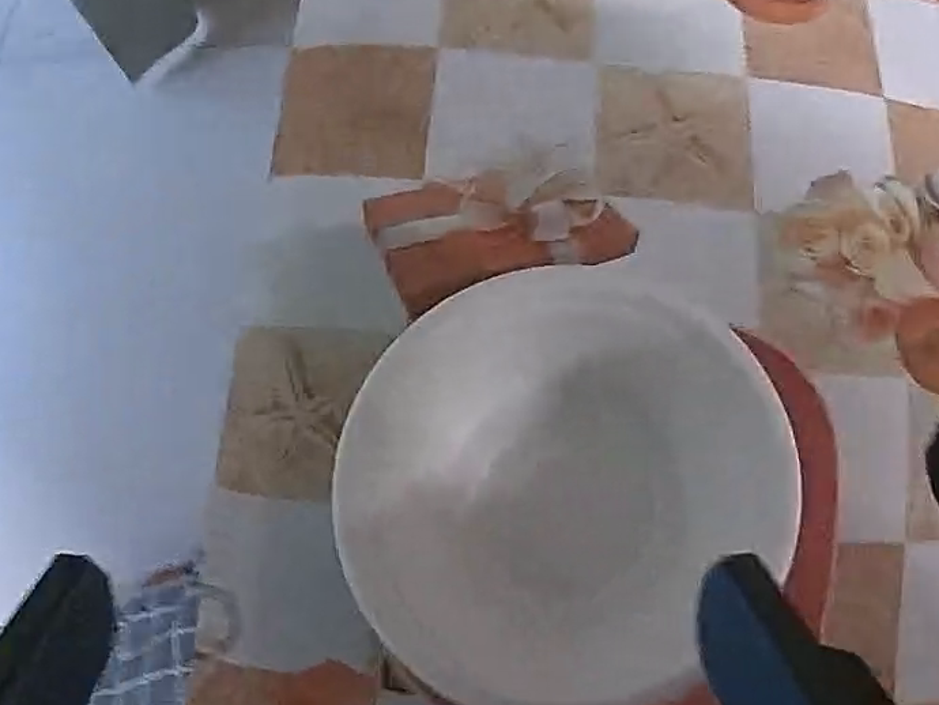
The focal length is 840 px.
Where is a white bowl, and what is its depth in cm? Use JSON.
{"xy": [549, 460], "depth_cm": 28.1}
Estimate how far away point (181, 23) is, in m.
1.049
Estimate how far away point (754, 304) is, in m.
0.294
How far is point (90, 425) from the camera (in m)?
0.999
